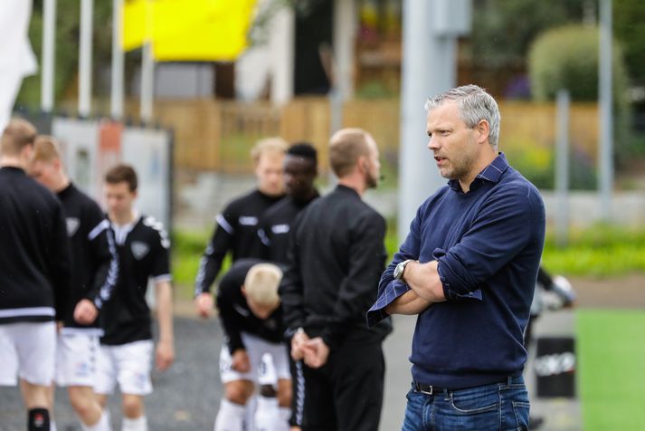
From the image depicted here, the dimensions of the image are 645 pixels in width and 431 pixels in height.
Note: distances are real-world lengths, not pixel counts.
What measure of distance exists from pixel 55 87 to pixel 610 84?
11.1 m

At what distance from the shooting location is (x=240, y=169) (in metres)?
49.1

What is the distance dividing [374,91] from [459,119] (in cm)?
4799

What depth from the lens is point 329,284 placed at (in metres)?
13.0

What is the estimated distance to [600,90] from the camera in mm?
52125

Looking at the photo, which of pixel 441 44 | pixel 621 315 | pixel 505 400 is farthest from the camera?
pixel 621 315

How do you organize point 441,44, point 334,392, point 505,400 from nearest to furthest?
point 505,400 < point 334,392 < point 441,44

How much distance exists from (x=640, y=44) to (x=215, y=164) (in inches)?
611

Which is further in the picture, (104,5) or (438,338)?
(104,5)

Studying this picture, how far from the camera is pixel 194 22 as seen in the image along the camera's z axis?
1379 inches

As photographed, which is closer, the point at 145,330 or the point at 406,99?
the point at 145,330

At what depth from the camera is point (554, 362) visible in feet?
65.5

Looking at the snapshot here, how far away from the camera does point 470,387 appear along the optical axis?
8.89m

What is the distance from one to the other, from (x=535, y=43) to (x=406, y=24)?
39137 mm

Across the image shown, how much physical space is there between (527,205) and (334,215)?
13.7ft

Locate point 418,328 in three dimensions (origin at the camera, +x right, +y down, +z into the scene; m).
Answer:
(0.34, 0.40, 9.24)

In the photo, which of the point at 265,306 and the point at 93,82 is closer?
the point at 265,306

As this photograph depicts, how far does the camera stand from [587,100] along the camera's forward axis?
54437mm

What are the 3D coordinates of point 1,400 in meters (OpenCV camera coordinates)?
(-2.56, 1.48, 20.53)

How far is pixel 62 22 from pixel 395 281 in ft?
115

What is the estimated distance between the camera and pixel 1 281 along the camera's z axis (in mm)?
13891

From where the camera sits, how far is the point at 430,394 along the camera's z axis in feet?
29.8

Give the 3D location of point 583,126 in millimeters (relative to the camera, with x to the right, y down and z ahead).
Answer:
(4798, -1635, 47187)
